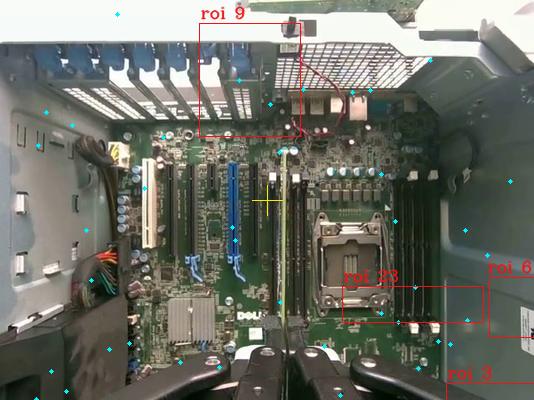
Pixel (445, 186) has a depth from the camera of 32.2 centimeters.
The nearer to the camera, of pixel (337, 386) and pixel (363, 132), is pixel (337, 386).
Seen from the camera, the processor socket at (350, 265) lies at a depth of 32.6 centimeters.
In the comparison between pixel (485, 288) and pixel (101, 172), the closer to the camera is pixel (485, 288).
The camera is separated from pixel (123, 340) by 29.3 centimeters.
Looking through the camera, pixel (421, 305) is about 32.6 centimeters away.
